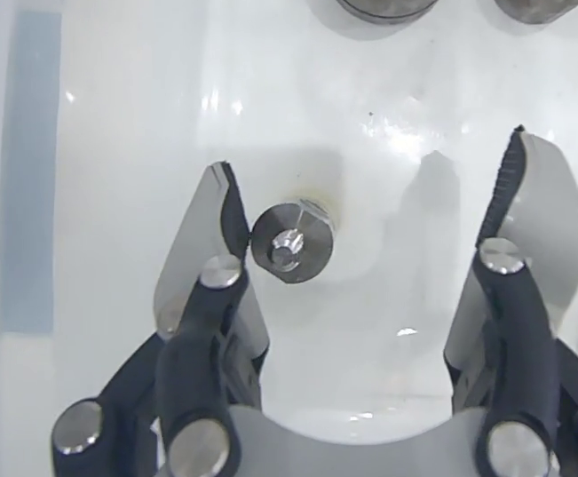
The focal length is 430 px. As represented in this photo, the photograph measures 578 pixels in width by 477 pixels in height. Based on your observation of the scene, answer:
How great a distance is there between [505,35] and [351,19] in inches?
2.49

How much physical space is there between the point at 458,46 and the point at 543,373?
0.132 metres

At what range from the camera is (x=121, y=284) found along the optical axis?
6.48 inches

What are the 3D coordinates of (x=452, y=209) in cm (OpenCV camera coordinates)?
(6.5, -1.1, 16.5)

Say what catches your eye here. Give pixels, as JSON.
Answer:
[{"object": "small silver stud", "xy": [292, 243]}]

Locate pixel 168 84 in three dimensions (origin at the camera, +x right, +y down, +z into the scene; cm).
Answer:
(-4.6, -5.7, 16.3)

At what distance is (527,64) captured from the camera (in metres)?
0.148

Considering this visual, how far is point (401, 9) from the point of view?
0.134 meters

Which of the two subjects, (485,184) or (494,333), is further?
(485,184)

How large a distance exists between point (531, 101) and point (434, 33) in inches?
1.92

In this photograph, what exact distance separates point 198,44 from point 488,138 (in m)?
0.121

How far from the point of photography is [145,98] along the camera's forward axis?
158mm

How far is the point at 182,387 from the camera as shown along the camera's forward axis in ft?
0.251

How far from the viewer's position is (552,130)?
15.1 centimetres

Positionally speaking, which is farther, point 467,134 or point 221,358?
point 467,134

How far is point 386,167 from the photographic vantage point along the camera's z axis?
6.53 inches

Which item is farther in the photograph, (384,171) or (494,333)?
(384,171)

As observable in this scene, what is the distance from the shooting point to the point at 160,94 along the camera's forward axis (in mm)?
162
